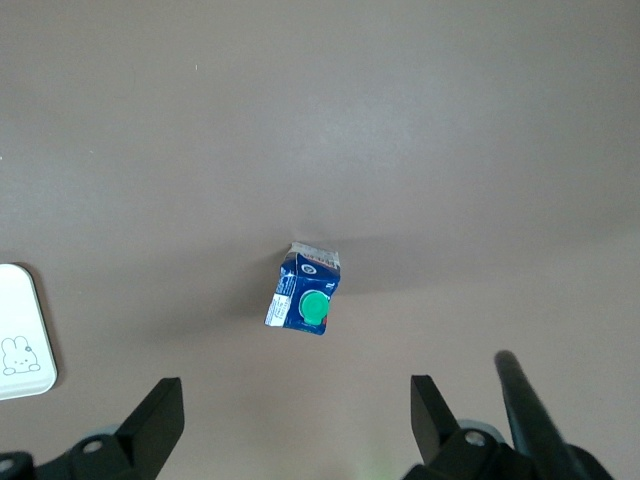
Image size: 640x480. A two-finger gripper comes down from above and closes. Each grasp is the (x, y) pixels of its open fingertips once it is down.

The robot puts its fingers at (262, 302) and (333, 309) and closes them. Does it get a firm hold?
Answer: Yes

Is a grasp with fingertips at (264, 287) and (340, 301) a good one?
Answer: Yes

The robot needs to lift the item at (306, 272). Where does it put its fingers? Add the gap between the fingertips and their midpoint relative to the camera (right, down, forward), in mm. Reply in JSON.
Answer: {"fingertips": [[267, 284], [337, 303]], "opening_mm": 84, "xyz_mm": [-22, 61, 449]}

